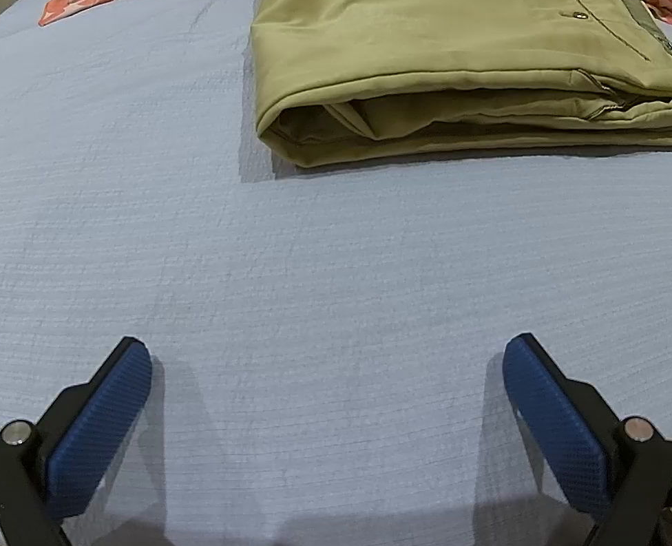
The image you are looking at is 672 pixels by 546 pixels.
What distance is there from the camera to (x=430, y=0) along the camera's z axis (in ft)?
0.706

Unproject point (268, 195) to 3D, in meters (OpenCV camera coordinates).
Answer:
(-0.024, -0.027, 0.147)

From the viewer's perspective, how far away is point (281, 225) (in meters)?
0.140

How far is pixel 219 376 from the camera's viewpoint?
0.363 ft

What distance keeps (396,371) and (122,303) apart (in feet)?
0.281

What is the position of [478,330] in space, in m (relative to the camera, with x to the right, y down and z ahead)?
(0.042, 0.018, 0.119)

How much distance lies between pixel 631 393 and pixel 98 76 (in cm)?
29.1

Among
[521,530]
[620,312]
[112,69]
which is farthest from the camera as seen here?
[112,69]

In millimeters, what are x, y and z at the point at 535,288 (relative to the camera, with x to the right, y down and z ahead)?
(65, 6, 127)

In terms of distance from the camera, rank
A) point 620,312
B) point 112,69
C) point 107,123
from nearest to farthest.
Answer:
point 620,312
point 107,123
point 112,69

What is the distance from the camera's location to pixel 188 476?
95mm

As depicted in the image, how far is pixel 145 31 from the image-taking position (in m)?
0.230

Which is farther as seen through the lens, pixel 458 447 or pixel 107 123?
pixel 107 123

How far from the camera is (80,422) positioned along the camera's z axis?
7.1 centimetres

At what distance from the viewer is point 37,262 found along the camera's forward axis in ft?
0.419

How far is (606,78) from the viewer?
14.5 centimetres

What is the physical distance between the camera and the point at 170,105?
0.178 metres

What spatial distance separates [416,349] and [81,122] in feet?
0.609

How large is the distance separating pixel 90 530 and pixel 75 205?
0.390 feet

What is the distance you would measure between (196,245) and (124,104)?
105 mm

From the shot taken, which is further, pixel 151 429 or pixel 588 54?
pixel 588 54

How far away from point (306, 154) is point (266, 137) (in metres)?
0.018
